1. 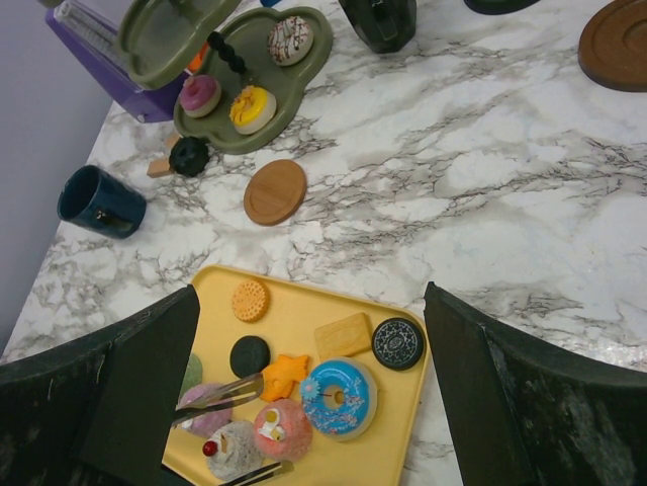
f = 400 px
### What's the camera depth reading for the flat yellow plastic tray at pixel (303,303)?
42.3 cm

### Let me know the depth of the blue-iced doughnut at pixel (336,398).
35.1 cm

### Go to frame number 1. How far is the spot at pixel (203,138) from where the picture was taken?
59.4 cm

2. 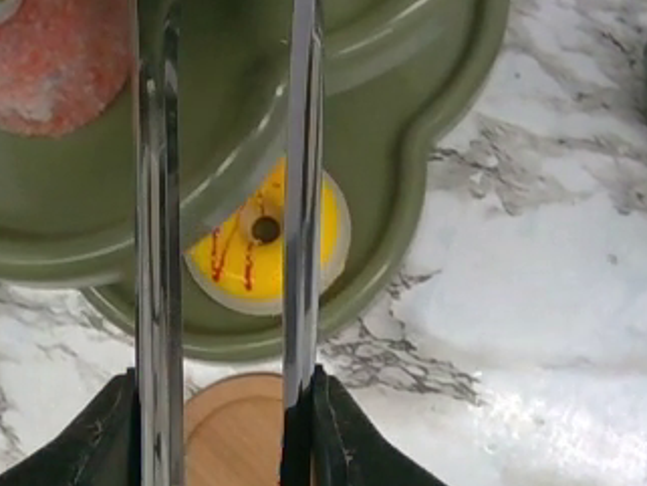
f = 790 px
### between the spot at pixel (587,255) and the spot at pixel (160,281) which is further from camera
the spot at pixel (587,255)

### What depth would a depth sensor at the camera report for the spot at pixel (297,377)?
14.2 cm

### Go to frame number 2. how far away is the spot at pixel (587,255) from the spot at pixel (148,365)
25.0 cm

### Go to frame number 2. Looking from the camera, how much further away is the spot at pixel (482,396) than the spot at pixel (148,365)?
19.6 cm

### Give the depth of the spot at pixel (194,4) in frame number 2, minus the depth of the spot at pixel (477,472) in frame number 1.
10.8 cm

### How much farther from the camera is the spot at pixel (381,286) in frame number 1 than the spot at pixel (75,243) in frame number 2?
19.2 cm

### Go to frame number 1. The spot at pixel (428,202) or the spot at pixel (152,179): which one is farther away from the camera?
the spot at pixel (152,179)

